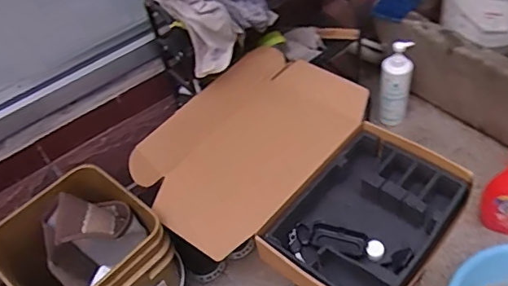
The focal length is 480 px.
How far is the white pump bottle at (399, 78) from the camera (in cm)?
140.9
